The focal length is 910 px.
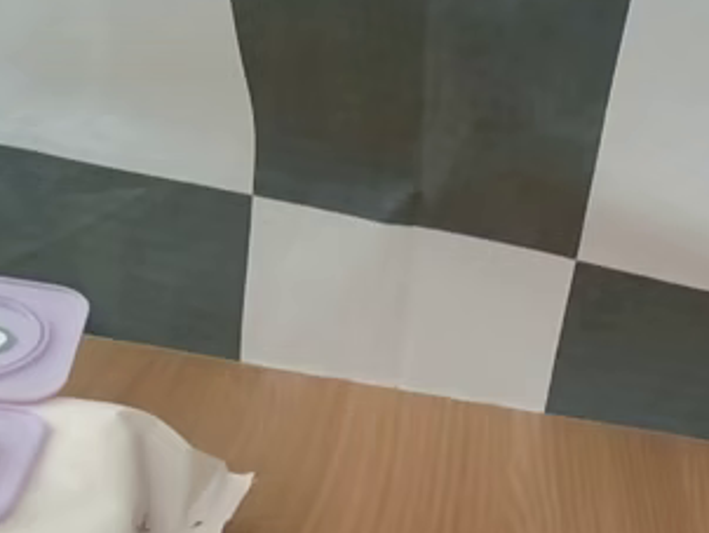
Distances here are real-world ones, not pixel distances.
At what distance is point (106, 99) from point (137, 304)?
0.099 metres

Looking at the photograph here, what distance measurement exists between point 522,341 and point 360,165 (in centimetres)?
11.5

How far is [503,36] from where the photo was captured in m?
0.366

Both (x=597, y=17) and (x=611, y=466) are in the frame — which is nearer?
(x=597, y=17)

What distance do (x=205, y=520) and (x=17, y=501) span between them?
6.1cm

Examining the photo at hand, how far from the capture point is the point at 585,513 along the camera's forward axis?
377mm

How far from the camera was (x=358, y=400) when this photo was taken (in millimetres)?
448

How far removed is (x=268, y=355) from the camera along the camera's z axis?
470 millimetres

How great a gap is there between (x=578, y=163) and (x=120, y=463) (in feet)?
0.736

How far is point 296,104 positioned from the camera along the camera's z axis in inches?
16.30

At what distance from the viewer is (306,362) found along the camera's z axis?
467mm

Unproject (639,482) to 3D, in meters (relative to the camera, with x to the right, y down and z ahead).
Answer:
(0.132, 0.100, 0.402)

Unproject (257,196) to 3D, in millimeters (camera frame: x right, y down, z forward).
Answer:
(-44, -32, 448)

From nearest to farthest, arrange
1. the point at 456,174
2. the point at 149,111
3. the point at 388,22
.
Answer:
1. the point at 388,22
2. the point at 456,174
3. the point at 149,111

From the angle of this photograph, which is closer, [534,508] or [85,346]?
[534,508]

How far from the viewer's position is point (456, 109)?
1.279 feet

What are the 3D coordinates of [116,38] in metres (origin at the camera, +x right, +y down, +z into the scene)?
(-0.100, -0.096, 0.427)

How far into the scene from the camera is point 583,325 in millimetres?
431

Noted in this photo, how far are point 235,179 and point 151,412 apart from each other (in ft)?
0.376

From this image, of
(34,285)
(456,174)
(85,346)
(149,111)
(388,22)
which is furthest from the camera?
(85,346)

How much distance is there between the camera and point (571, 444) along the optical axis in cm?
42.7

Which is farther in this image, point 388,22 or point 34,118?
point 34,118

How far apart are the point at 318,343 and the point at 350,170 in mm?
91
